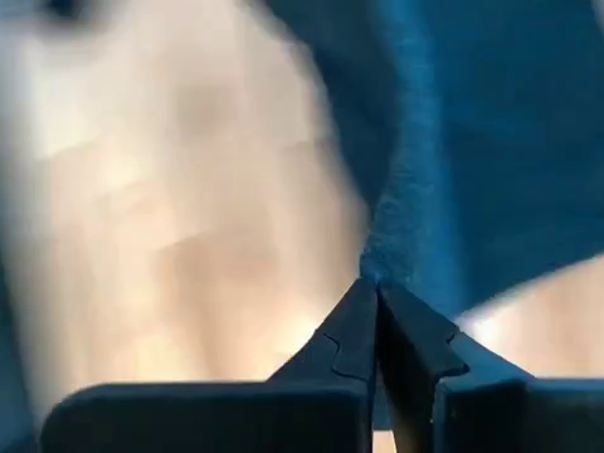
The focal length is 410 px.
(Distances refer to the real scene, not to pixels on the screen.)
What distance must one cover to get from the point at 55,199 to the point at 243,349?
0.24 meters

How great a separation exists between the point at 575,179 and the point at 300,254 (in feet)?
0.58

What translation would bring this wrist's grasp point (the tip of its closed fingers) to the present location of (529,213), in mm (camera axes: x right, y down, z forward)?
(109, -27, 114)

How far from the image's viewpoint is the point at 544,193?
21.8cm

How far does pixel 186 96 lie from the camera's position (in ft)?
1.09

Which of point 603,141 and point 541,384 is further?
point 603,141

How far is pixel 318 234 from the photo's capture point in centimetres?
28.2

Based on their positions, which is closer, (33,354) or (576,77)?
(576,77)

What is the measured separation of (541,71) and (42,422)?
20.54 inches

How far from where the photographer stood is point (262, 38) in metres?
0.30

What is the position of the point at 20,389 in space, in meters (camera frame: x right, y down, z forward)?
(-0.282, 0.164, 0.433)

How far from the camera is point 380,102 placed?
0.25 meters

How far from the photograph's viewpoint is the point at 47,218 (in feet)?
1.35

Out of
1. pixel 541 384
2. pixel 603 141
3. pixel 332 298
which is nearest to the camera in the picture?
pixel 541 384

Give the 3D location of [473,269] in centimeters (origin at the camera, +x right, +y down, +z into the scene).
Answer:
(10.2, 2.6, 23.5)

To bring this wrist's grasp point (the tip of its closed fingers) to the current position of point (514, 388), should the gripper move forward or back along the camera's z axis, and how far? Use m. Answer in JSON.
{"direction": "back", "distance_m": 0.070}

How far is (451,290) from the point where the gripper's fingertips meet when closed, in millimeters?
148

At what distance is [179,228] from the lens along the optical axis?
0.34m

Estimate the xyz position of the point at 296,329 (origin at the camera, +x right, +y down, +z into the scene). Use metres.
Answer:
(-0.003, 0.073, 0.291)

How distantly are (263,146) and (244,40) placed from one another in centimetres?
8.1

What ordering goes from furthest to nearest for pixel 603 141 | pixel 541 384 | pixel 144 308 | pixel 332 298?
pixel 144 308 > pixel 332 298 > pixel 603 141 > pixel 541 384

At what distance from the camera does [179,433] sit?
0.04 meters

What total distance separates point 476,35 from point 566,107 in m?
0.07

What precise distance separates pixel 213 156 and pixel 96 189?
0.429 feet

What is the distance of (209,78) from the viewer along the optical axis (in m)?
0.32

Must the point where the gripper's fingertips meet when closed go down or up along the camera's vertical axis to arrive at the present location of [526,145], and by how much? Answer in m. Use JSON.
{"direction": "up", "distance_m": 0.066}
